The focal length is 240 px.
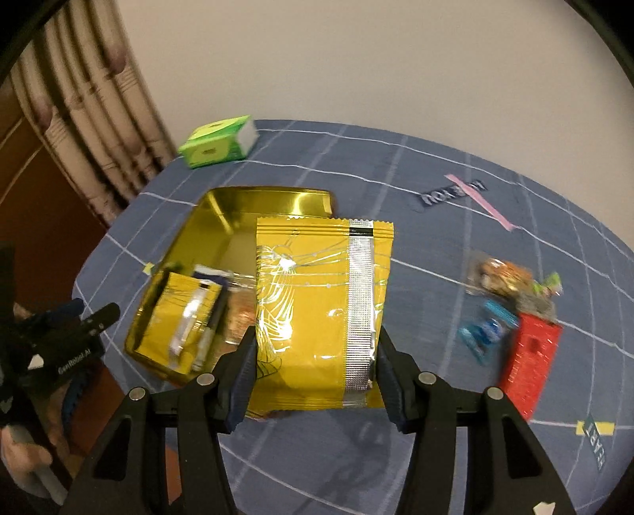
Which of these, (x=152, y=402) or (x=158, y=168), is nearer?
(x=152, y=402)

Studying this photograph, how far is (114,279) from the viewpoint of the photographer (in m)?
0.305

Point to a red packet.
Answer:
(531, 364)

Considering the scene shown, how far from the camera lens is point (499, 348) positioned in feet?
0.615

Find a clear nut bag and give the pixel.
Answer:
[503,277]

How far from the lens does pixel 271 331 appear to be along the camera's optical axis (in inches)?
4.21

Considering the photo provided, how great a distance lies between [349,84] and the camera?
0.370 metres

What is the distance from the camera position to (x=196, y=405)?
61 mm

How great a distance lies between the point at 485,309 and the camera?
0.694 ft

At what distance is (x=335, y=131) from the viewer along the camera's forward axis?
0.430m

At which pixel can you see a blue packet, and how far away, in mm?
(485, 330), 181 mm

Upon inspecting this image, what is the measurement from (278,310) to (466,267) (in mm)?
231

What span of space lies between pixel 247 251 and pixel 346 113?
1.174ft

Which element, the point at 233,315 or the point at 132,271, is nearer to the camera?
the point at 233,315

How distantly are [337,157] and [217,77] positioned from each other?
1.423 feet

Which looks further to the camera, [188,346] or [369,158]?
[369,158]

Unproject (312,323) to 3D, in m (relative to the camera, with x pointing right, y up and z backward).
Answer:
(-0.001, -0.024, -0.107)

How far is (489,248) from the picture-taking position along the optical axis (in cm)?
24.9

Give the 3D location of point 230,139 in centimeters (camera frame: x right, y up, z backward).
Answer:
(-15.2, 23.2, -37.5)

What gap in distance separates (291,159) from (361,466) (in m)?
0.435
